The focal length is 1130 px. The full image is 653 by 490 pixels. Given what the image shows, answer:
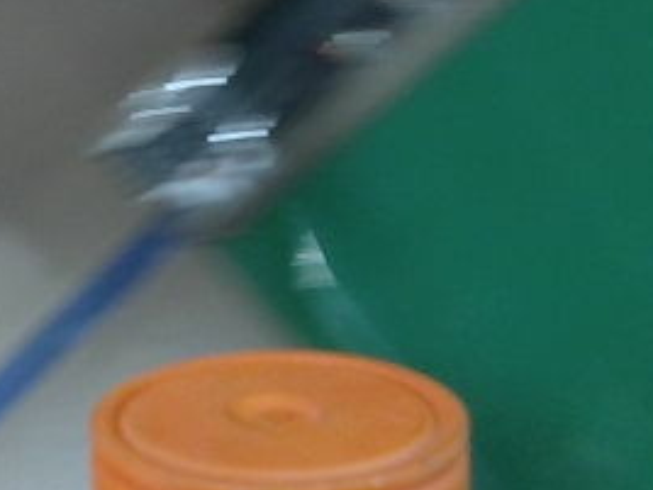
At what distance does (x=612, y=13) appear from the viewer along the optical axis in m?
0.23

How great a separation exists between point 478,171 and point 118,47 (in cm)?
8.8

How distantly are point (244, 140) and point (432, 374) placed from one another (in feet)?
0.21

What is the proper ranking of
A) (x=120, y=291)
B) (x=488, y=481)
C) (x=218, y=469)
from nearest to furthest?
1. (x=218, y=469)
2. (x=488, y=481)
3. (x=120, y=291)

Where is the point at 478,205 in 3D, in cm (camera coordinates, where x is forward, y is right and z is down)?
(23.1, 3.0, -0.8)

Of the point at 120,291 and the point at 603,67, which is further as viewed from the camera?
the point at 120,291

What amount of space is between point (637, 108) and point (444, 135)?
4.1cm

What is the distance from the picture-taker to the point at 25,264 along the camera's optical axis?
26.1 cm

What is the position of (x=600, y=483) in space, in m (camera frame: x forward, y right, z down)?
(0.259, 0.060, 0.053)

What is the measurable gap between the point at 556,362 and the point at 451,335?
2.6 centimetres

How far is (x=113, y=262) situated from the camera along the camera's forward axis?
10.51 inches

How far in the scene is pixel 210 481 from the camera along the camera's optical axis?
4.79 inches

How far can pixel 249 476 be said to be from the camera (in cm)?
12.2

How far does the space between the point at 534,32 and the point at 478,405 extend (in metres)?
0.08

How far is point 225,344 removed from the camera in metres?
0.28

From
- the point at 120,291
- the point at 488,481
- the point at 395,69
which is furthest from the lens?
the point at 120,291

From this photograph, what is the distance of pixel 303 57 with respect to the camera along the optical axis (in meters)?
0.21

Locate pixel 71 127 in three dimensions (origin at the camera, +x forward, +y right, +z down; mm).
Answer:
(257, -59, -27)

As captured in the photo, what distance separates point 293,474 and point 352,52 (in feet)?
0.37

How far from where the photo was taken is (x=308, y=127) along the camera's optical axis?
216mm

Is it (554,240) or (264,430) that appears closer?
(264,430)

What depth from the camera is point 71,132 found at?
25.7 cm

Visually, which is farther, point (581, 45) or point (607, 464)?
point (607, 464)
